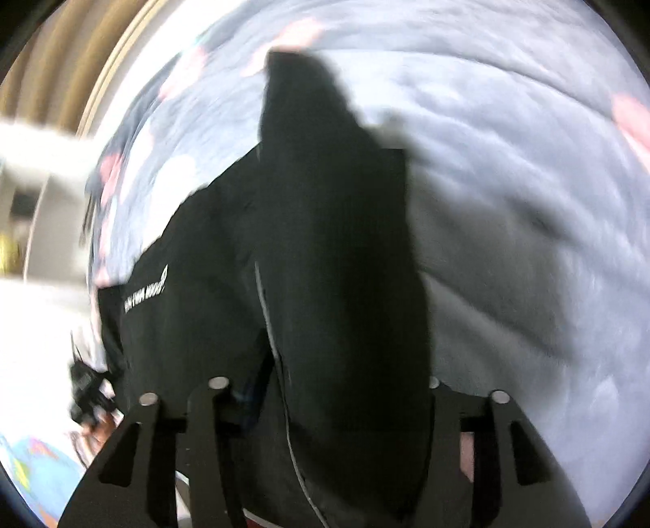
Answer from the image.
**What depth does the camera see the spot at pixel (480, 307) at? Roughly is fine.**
The camera is 13 cm from the spot at pixel (480, 307).

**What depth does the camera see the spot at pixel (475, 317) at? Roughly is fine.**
The camera is 13 cm from the spot at pixel (475, 317).

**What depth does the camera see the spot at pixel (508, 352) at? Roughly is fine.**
The camera is 12 cm from the spot at pixel (508, 352).

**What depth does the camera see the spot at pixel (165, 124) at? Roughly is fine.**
The camera is 45 cm from the spot at pixel (165, 124).

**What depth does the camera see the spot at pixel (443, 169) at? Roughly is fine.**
The camera is 15 cm from the spot at pixel (443, 169).

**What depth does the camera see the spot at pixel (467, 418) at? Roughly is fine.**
The camera is 6 cm from the spot at pixel (467, 418).

